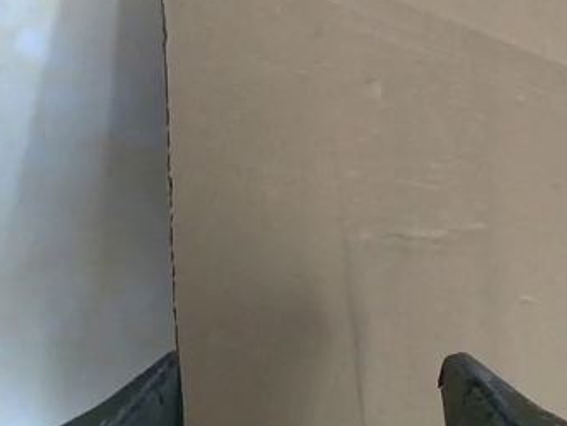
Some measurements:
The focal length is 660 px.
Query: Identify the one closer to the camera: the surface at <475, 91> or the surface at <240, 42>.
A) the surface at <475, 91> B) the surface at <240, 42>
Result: B
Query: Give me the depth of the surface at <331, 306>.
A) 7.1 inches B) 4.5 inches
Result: A
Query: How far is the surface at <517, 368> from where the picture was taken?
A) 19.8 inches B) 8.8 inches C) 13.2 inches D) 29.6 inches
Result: B
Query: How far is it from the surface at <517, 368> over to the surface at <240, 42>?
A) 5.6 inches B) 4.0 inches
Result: A
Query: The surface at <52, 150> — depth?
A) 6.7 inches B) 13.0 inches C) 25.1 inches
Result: A
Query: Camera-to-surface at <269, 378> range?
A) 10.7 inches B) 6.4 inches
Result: B
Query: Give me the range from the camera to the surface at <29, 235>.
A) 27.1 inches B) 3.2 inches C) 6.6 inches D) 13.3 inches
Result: C
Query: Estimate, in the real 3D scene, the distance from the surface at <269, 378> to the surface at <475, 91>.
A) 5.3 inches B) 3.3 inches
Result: A
